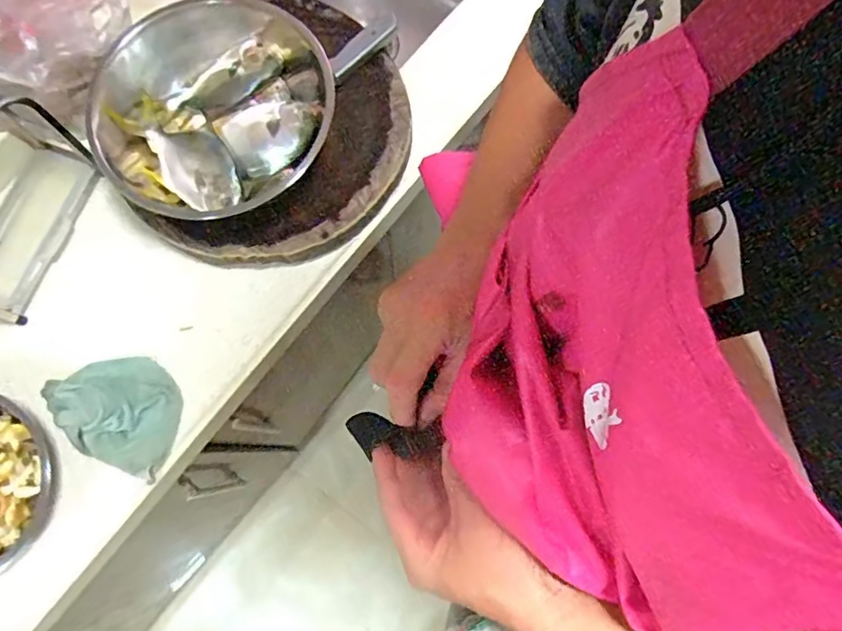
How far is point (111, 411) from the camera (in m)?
0.568
